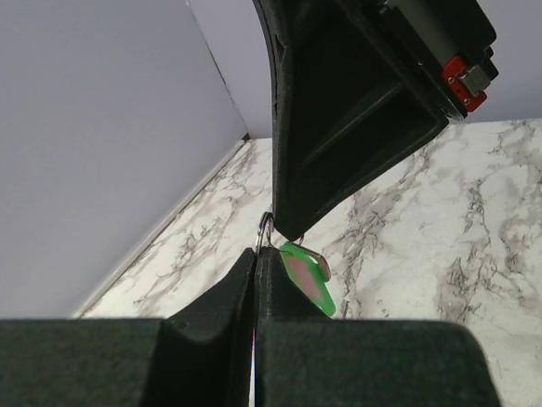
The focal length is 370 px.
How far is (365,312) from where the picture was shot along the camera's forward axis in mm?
385

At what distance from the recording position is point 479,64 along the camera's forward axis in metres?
0.115

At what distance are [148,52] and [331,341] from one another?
758 mm

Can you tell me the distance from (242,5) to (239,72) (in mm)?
144

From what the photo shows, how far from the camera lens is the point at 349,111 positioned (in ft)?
0.454

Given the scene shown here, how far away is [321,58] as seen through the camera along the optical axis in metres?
0.130

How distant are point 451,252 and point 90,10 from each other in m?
0.651

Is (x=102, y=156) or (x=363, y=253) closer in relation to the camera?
(x=363, y=253)

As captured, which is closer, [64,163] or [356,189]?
[356,189]

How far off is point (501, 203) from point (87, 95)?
0.630 m

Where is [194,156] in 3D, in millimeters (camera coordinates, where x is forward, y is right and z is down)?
(790, -164, -101)

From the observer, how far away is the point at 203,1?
0.742 m

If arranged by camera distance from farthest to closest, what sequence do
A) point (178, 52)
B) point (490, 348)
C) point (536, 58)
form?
point (178, 52)
point (536, 58)
point (490, 348)

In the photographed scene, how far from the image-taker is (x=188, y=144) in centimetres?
77.5

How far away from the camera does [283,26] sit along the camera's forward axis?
0.385 feet

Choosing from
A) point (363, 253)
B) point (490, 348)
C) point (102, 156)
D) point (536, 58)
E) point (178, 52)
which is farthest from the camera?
point (178, 52)

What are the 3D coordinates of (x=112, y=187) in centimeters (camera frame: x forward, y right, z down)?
(64.3, -27.9, -2.8)

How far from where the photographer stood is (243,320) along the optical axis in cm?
7.6

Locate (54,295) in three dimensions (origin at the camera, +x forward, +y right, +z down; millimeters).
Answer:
(573, -342, 145)

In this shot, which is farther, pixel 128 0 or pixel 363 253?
pixel 128 0

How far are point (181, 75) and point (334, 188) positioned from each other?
0.687 m

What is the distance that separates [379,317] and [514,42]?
1.489 ft

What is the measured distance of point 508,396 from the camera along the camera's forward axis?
0.277m
